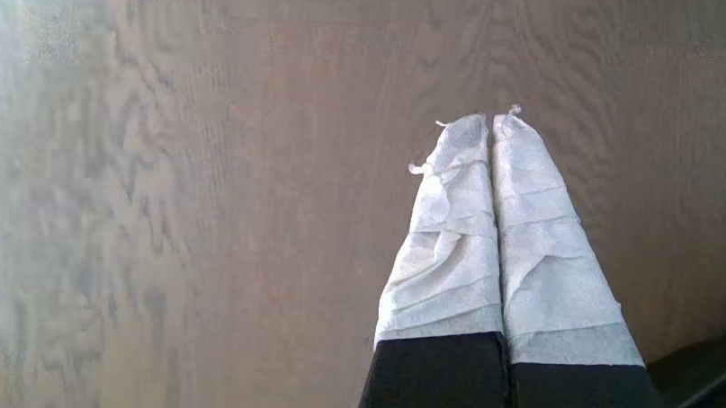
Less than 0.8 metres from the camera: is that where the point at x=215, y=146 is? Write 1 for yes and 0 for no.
1

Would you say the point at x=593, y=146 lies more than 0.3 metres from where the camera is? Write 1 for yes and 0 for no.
1

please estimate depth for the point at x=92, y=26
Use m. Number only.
0.615

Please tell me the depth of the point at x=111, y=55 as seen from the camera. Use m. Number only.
0.617

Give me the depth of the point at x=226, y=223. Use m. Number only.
0.626

